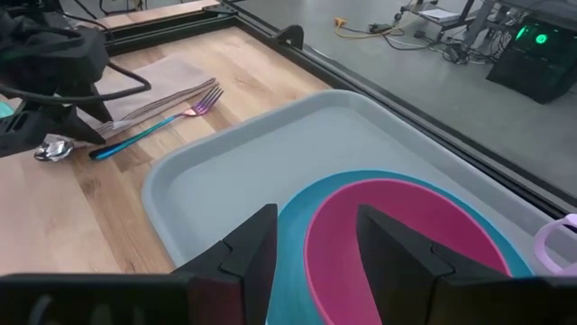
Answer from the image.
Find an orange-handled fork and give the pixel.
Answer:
I don't see an orange-handled fork.
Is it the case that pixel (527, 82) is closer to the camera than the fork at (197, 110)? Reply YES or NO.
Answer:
NO
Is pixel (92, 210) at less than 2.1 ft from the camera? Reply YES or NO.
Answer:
YES
